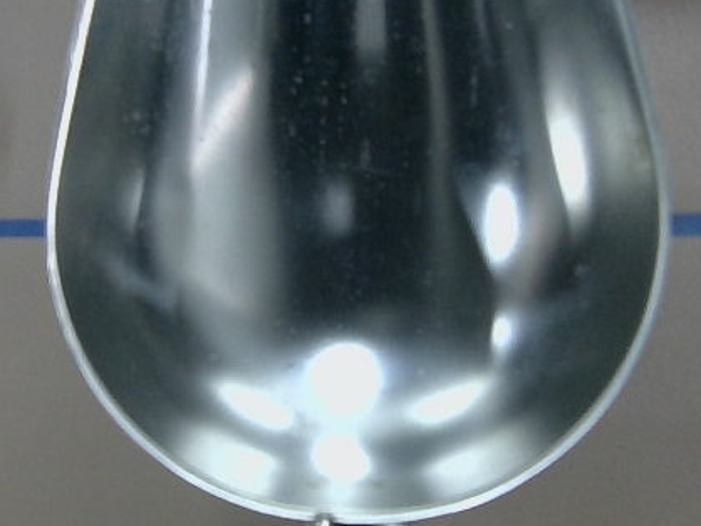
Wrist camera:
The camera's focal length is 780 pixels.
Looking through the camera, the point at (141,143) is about 17.1 cm away.
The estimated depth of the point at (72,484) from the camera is 34.7 cm.
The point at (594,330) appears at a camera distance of 16.5 cm.
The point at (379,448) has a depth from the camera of 16.1 cm.
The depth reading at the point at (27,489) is 34.9 cm.
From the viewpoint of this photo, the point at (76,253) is 15.8 cm away.
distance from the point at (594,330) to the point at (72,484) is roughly 27.0 cm
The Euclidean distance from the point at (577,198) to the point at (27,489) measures 29.2 cm.
